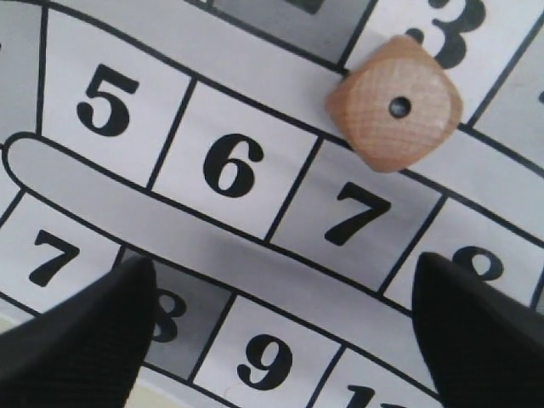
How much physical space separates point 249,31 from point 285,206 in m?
0.060

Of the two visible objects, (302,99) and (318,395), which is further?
(318,395)

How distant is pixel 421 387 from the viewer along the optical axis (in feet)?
0.530

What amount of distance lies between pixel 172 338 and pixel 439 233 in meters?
0.110

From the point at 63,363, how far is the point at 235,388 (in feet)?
0.370

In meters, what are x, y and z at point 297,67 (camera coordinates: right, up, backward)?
(0.009, 0.039, -0.137)

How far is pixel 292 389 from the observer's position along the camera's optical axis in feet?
0.553

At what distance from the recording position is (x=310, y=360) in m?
0.164

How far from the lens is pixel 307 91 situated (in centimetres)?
13.8

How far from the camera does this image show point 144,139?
14.9cm

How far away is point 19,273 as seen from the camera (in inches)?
6.62

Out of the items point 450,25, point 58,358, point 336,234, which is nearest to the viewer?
point 58,358

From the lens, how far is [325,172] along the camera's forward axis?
145 millimetres

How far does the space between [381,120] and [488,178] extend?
0.053 m

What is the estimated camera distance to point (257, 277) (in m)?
0.158

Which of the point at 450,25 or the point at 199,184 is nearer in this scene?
the point at 450,25

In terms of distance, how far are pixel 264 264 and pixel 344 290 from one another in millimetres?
31

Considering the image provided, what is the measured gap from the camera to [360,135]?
0.112 m

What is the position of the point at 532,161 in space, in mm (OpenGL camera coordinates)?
(83, 8, -135)

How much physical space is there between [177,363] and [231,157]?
0.089m

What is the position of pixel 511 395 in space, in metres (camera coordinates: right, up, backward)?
(0.042, -0.037, -0.074)

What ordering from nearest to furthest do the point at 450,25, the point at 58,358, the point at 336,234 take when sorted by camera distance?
the point at 58,358 → the point at 450,25 → the point at 336,234

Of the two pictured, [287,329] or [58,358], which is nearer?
[58,358]
